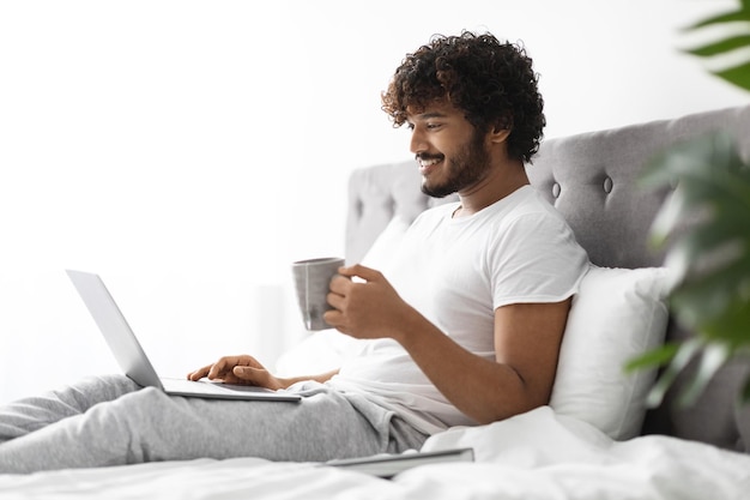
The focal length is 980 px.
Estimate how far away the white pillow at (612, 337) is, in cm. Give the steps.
Endpoints: (653, 268), (612, 438)
Actual size ~ 28.5 cm
Apparent size = sqrt((653 - 612)**2 + (438 - 268)**2) = 175 px
Depth = focal length * actual size / apparent size = 980 * 28.5 / 175 = 159.6 cm
